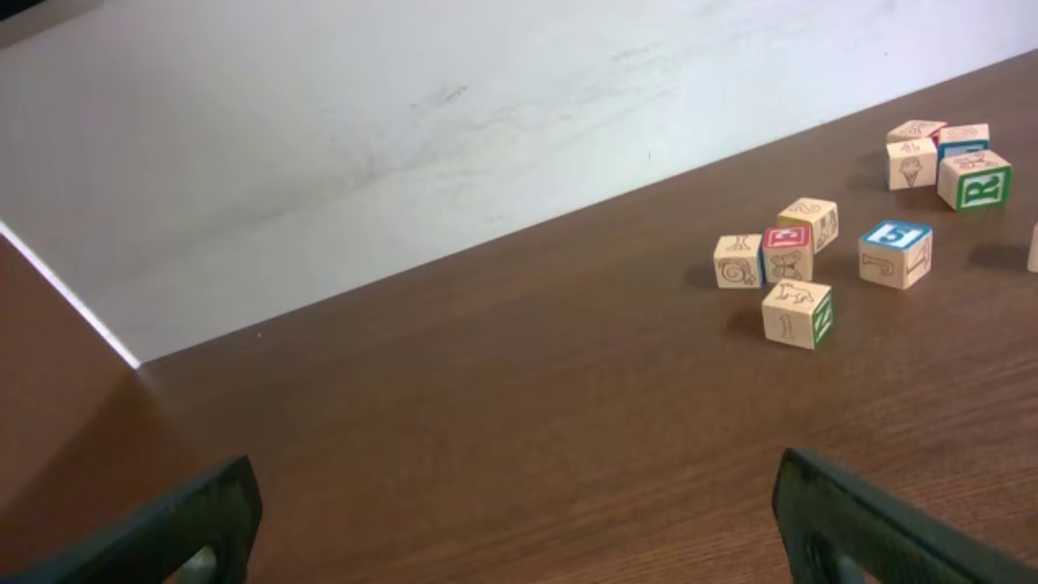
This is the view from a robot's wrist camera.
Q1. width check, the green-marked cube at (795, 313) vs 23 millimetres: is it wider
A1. yep

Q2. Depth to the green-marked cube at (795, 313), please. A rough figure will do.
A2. 313 millimetres

